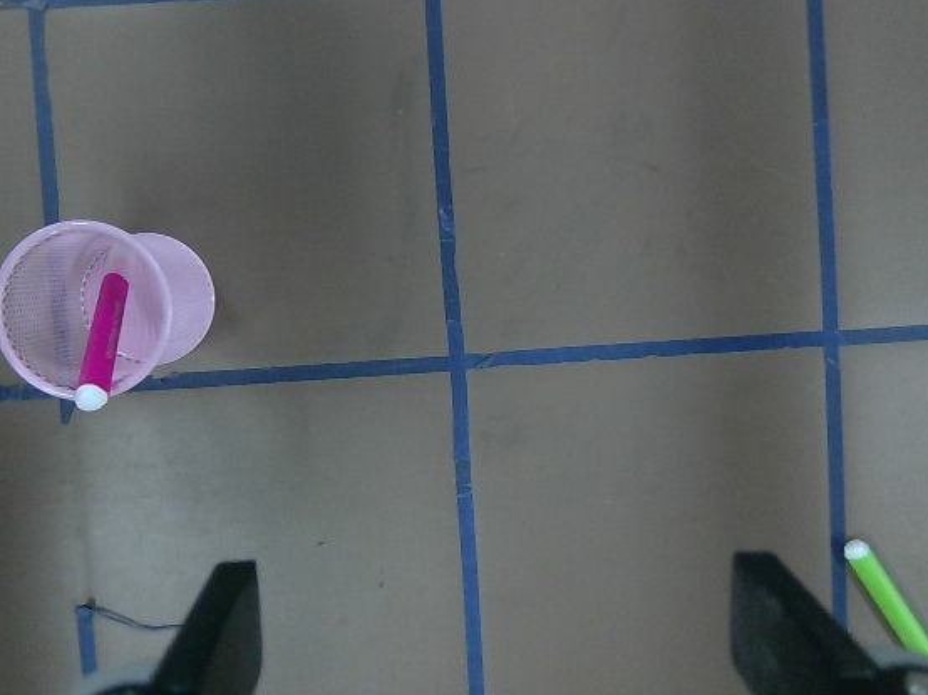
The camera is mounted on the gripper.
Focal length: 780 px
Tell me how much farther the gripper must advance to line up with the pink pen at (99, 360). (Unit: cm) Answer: 23.3
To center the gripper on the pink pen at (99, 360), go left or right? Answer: left
